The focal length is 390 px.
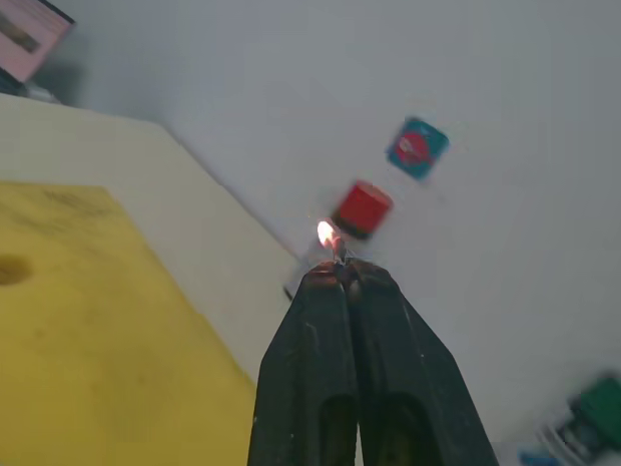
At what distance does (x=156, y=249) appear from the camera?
487mm

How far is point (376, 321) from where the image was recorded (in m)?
0.07

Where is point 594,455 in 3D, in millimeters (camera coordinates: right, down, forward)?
(287, 225, 398)

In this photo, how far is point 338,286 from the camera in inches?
3.16

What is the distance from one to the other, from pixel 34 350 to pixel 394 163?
0.48 meters

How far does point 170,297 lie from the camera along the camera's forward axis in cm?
41.5

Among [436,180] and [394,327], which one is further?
[436,180]

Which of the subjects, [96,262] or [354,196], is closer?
[96,262]

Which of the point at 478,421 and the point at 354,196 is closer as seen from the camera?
the point at 478,421

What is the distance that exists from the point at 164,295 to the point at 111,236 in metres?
0.10

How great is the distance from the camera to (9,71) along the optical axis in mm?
894

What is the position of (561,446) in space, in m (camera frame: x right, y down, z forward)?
(0.264, 0.225, 0.413)

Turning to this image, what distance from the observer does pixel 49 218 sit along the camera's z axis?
412 mm

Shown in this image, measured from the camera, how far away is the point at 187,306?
16.44 inches

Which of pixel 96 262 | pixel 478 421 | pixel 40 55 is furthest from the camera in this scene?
pixel 40 55

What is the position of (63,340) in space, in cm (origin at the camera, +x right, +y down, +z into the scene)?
(-19.7, 8.6, 31.0)

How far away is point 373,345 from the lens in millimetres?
67

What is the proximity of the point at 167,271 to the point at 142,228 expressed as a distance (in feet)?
0.31

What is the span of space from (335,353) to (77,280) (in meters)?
0.38

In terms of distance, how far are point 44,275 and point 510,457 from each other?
0.53 meters

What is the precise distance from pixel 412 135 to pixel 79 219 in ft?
1.45

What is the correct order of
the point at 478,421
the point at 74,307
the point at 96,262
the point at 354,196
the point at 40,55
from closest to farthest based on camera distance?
the point at 478,421 < the point at 74,307 < the point at 96,262 < the point at 354,196 < the point at 40,55

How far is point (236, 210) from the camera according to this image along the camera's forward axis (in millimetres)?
693
